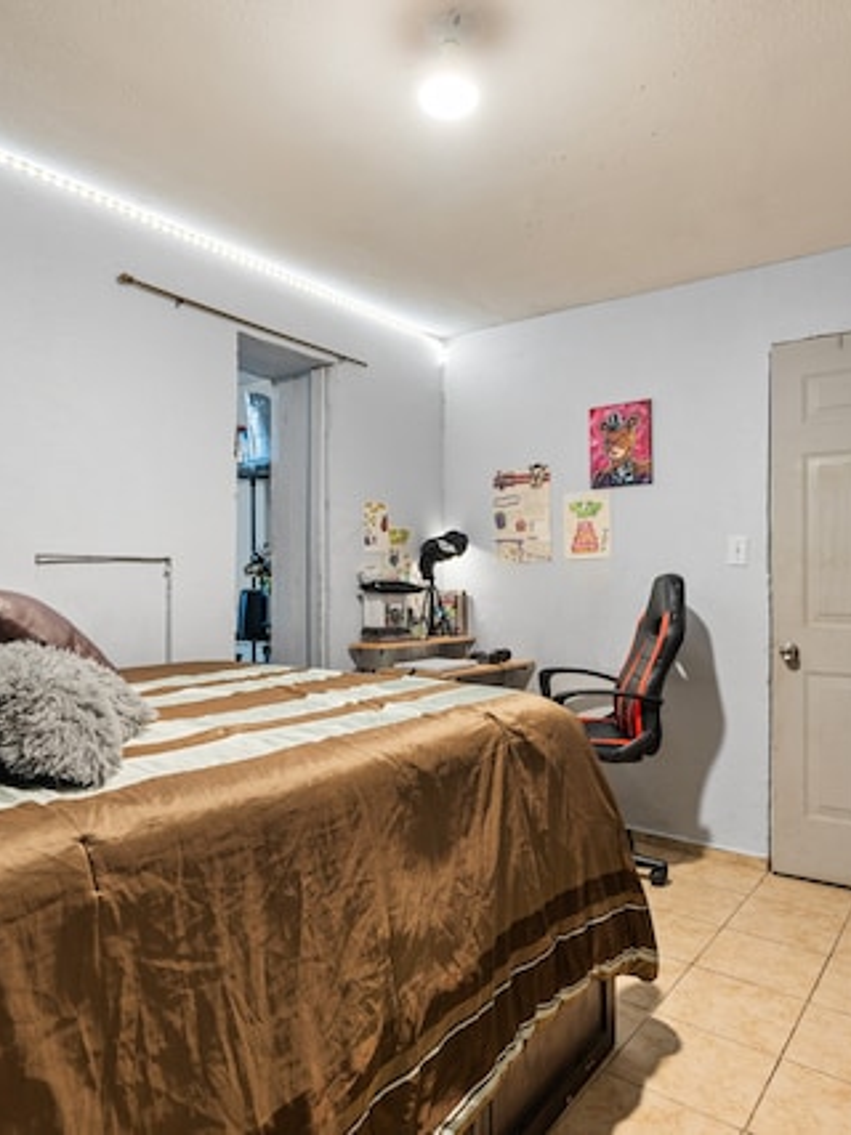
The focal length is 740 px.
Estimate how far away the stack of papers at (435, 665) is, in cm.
347.3
